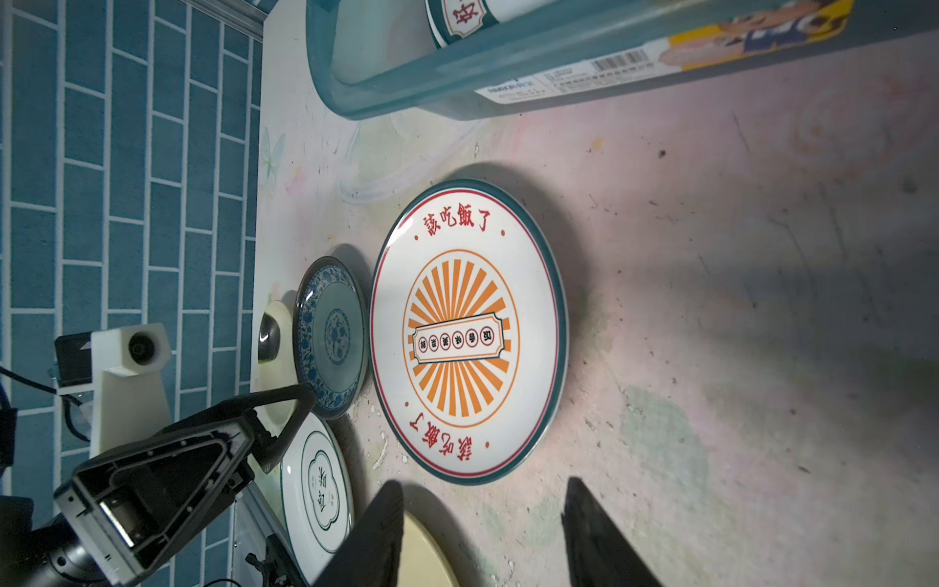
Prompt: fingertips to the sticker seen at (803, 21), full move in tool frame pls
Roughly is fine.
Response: 9 centimeters right, 11 centimeters up and 5 centimeters forward

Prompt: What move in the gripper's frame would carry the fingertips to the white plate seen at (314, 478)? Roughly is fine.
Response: 18 centimeters left, 25 centimeters down and 19 centimeters forward

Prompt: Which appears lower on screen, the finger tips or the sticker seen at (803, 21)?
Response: the finger tips

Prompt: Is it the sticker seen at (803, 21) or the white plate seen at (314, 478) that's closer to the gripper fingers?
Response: the sticker

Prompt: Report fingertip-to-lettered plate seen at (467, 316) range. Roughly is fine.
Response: approx. 14 centimeters

